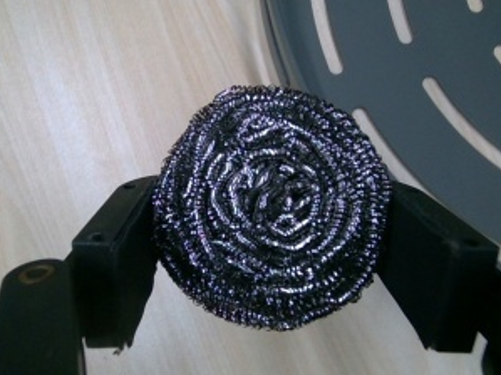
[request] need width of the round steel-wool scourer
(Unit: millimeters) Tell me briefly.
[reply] From the image, the width of the round steel-wool scourer is estimated at 49 mm.
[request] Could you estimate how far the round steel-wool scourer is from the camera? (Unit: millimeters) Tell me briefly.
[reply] The range from the camera to the round steel-wool scourer is 74 mm.
